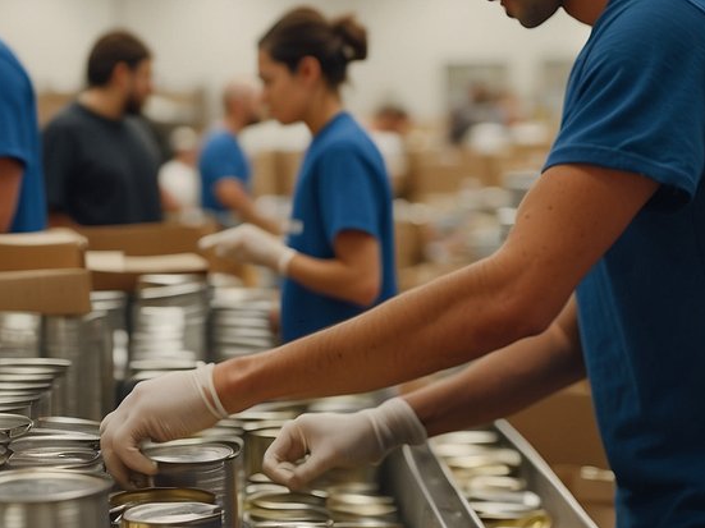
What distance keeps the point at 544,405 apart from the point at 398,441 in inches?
57.9

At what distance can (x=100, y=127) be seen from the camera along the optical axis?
169 inches

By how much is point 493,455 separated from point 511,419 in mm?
809

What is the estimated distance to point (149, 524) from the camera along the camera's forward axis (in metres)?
1.11

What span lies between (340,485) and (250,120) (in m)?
5.33

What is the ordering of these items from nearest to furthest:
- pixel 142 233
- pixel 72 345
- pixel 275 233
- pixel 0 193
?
1. pixel 72 345
2. pixel 0 193
3. pixel 142 233
4. pixel 275 233

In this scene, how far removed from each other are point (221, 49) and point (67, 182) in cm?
855

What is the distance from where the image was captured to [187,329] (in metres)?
2.36

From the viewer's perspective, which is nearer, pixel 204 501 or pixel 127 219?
pixel 204 501

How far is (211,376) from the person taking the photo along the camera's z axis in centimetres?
134

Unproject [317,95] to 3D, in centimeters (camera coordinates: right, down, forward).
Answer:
(-9, -46, 302)

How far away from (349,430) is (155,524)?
48cm

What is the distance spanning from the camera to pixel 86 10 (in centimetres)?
1221

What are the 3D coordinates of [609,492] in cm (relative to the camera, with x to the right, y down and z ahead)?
(60, 53, 273)

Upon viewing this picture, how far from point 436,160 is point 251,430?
7.44 metres

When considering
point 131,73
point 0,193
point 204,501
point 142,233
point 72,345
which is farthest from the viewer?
point 131,73

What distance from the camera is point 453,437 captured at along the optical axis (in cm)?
245

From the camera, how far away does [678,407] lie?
1401mm

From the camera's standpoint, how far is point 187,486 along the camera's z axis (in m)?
1.28

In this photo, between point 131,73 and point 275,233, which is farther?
point 275,233

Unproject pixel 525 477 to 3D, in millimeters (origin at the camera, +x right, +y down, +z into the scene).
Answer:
(328, 408, 2217)

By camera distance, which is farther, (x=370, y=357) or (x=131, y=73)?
(x=131, y=73)

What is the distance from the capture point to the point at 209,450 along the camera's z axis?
132 cm
